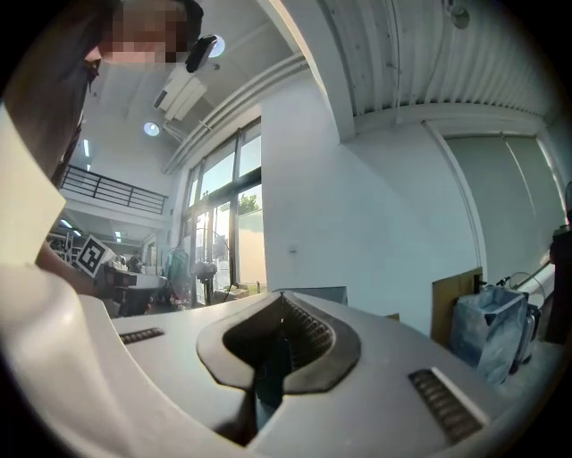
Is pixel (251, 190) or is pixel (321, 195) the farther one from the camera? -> pixel (251, 190)
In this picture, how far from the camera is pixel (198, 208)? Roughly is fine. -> 310cm
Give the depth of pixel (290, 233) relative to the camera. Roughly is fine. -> 155cm
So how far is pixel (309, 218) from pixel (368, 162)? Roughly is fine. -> 90cm
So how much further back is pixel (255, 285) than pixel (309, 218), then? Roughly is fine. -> 59cm
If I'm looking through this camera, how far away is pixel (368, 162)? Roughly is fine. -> 125cm
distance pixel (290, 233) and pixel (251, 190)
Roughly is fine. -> 139cm
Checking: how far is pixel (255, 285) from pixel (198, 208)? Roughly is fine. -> 249cm
